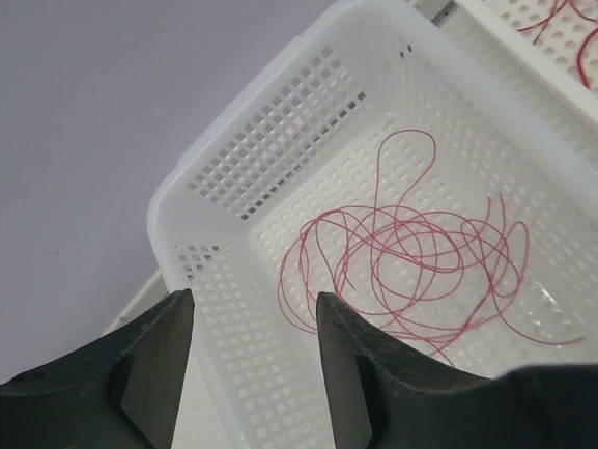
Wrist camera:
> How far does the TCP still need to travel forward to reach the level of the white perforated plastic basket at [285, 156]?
Around 21.6 cm.
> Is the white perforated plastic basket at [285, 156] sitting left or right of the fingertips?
Right.
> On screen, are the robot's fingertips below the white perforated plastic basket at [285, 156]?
Yes.
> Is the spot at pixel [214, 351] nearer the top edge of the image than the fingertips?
No.
